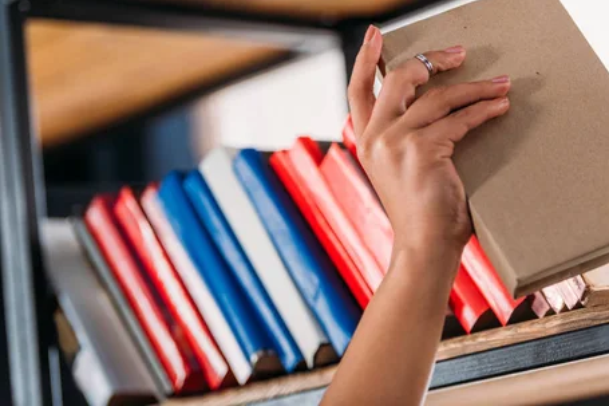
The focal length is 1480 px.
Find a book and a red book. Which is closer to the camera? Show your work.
Book: at (550, 142), depth: about 104.3 cm
Red book: at (170, 287), depth: about 135.0 cm
Depths: 104.3 < 135.0
Closer: book
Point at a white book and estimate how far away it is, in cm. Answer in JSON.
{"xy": [264, 255], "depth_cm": 127.7}
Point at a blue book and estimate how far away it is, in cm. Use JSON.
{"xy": [299, 251], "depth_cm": 125.4}
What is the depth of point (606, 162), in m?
1.038
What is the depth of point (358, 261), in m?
1.232
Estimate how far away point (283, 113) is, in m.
1.855
